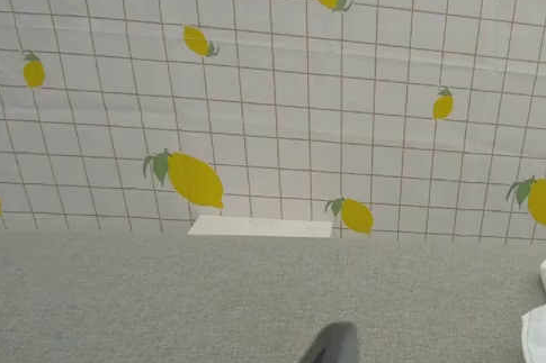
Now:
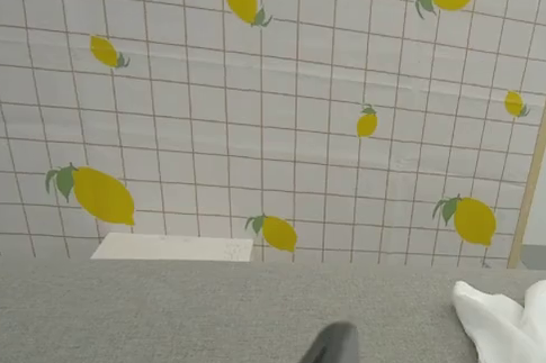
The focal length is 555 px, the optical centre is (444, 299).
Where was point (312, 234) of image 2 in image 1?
[388, 216]
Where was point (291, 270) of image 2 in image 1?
[377, 246]
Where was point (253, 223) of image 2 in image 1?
[333, 205]
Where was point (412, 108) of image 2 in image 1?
[488, 89]
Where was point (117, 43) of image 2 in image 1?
[208, 32]
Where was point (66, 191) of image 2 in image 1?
[162, 176]
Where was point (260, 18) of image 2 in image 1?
[342, 3]
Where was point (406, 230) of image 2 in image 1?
[480, 213]
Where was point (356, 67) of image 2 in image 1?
[433, 49]
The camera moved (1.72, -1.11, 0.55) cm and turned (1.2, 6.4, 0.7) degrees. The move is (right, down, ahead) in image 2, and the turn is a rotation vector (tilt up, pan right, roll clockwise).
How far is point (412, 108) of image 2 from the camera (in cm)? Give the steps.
Same point in image 1: (488, 89)
Lens distortion: small
With the camera's turn undone = (488, 89) rotated by (-1.2, -6.4, -0.7) degrees = (423, 103)
Disparity in x = 423 - 412 = 11 px
Pixels from centre = 423 - 444 = -21 px
Depth = (focal length × move right - pixels from centre × move ahead) / disparity = (555 × 1.72 - (-21) × 0.55) / 11 = (954.6 - (-11.55)) / 11 = 966.15 / 11 = 87.8 cm
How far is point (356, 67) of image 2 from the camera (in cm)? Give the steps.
Same point in image 1: (433, 49)
Lens distortion: small
With the camera's turn undone = (433, 49) rotated by (-1.2, -6.4, -0.7) degrees = (368, 61)
Disparity in x = 368 - 356 = 12 px
Pixels from centre = 368 - 444 = -76 px
Depth = (focal length × move right - pixels from centre × move ahead) / disparity = (555 × 1.72 - (-76) × 0.55) / 12 = (954.6 - (-41.8)) / 12 = 996.4 / 12 = 83.0 cm
